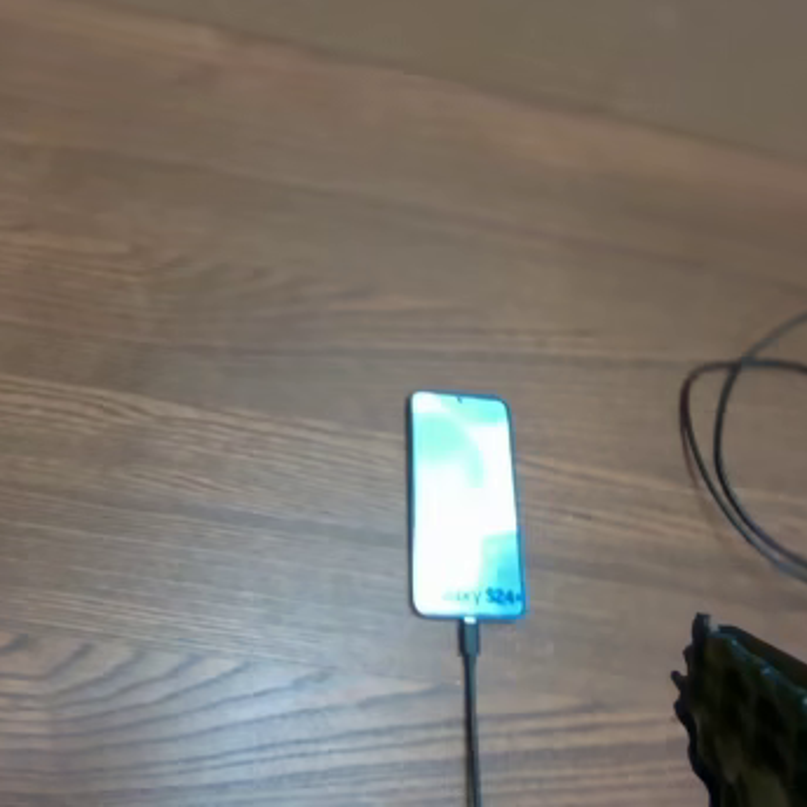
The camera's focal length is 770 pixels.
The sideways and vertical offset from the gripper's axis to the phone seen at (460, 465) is 0.091m to the right and 0.213m down.
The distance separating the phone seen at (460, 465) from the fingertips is 0.448m.
